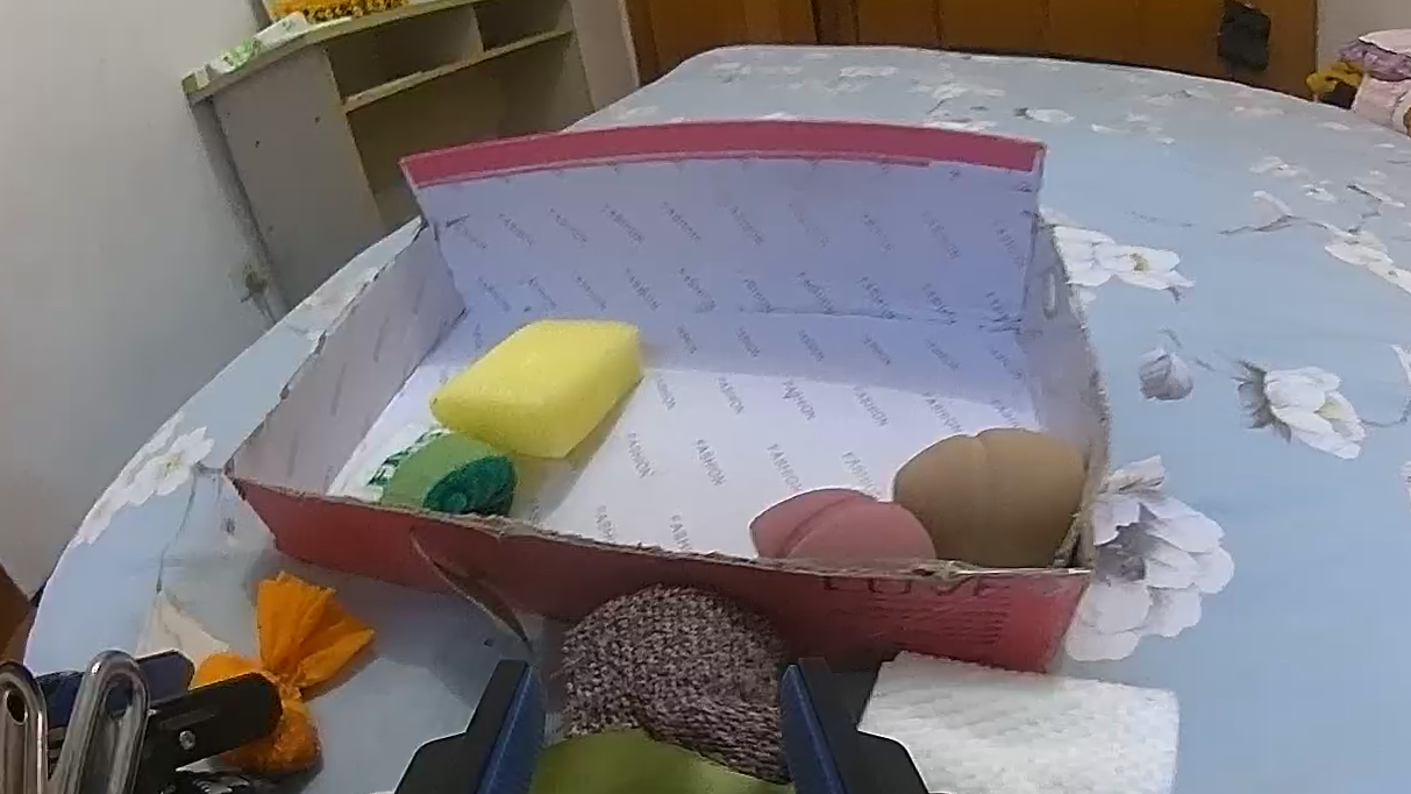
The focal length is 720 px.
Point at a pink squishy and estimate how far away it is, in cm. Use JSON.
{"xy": [841, 529], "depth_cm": 17.7}
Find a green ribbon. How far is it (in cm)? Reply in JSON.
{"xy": [643, 791], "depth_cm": 13.0}
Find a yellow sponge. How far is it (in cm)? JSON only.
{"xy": [544, 389], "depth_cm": 24.3}
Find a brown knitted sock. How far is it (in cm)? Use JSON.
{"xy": [678, 680], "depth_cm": 15.2}
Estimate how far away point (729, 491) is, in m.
0.24
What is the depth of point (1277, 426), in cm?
20.2
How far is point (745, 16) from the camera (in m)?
2.75
